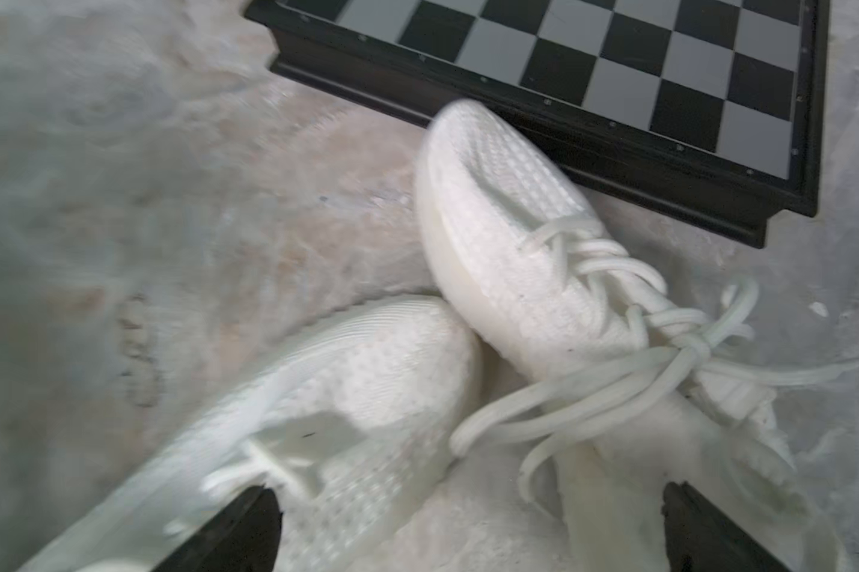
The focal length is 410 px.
Query: Suppose a fan blew on the black-and-grey folding chessboard at x=561, y=32 from the side that faces the centre of the picture. Which way would it get pushed, right or left?
Result: right
Query: To slip past the black-and-grey folding chessboard at x=561, y=32 without contact, should the gripper travel along the left or right part of the frame?
Result: left
